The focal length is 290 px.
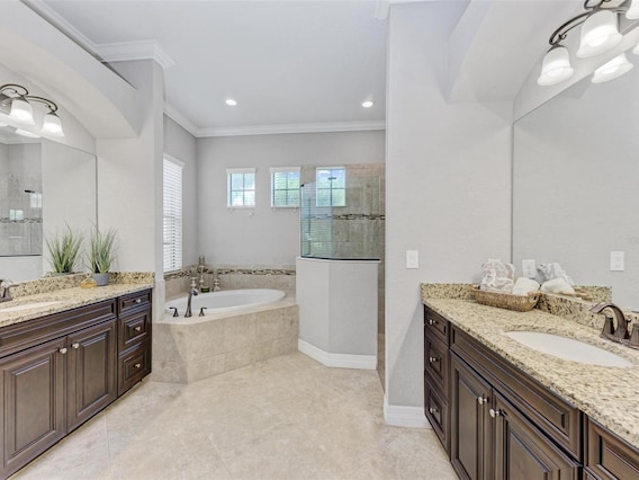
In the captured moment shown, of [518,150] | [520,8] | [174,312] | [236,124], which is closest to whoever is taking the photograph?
[520,8]

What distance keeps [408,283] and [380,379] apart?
125cm

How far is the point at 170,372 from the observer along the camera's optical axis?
2641 millimetres

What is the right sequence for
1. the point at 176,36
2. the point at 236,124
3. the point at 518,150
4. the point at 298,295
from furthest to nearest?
the point at 236,124 → the point at 298,295 → the point at 176,36 → the point at 518,150

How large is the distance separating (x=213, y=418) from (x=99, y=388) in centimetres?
85

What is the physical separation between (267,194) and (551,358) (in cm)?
388

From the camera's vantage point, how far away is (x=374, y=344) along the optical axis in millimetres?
3083

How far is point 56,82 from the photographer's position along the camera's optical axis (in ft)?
6.97

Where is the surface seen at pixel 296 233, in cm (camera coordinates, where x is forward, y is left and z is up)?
(440, 36, 9)

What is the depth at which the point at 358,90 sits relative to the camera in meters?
3.29

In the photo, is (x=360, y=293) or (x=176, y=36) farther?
(x=360, y=293)

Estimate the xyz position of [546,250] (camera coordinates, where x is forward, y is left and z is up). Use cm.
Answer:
(181, -134, -6)

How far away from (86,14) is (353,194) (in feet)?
9.66

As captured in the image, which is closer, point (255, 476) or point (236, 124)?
point (255, 476)

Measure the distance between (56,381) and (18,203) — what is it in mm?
1353

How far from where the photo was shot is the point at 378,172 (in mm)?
3801

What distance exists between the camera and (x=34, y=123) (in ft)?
6.93

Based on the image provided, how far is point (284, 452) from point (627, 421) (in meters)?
1.68

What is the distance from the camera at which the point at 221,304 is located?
13.5 feet

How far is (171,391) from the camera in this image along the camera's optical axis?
8.13 ft

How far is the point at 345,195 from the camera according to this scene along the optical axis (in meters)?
3.75

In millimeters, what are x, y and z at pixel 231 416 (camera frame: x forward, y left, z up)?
(2144, 660, -1305)

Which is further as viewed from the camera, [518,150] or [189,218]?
[189,218]
